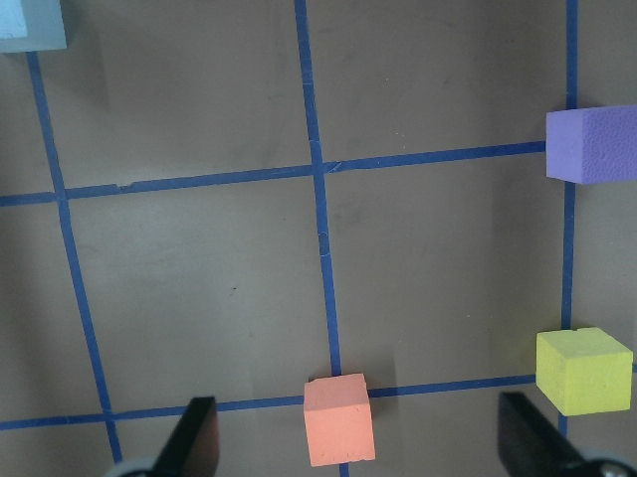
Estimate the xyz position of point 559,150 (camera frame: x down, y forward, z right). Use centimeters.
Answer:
(-7.7, 40.1, 20.8)

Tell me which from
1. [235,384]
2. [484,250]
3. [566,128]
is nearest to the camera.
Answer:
[566,128]

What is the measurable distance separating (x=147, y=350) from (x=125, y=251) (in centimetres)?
10.4

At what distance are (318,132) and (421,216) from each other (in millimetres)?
125

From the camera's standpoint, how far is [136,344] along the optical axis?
1.535 ft

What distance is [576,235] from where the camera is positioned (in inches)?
17.50

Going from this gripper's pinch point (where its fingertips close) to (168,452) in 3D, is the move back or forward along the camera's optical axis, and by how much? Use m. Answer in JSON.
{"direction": "back", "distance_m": 0.047}

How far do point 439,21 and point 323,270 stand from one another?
0.811ft

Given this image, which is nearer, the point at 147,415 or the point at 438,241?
the point at 438,241

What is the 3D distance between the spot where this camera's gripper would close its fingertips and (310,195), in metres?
0.293

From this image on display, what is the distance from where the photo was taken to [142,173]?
0.430m

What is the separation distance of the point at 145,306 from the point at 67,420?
159 mm

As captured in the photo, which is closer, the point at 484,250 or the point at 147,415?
the point at 484,250

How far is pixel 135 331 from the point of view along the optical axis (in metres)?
0.465

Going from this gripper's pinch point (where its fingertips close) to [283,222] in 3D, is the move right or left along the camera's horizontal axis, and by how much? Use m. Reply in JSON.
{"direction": "left", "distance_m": 0.047}

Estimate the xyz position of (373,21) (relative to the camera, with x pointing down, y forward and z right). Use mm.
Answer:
(-189, 401, 46)

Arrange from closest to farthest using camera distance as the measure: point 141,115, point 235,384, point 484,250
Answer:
1. point 141,115
2. point 484,250
3. point 235,384

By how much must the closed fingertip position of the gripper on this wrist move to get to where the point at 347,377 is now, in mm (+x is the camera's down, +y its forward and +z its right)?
(83, 310, 16)

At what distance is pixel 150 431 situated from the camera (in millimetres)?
490

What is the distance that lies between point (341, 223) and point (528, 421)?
1.066 ft

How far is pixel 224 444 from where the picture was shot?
0.494 metres

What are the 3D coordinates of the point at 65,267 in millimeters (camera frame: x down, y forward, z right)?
(29, 450, -248)

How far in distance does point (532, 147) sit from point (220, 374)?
37.6 centimetres

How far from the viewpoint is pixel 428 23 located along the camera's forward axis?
402mm

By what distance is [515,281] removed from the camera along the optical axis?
1.493 feet

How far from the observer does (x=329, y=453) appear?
42.7 cm
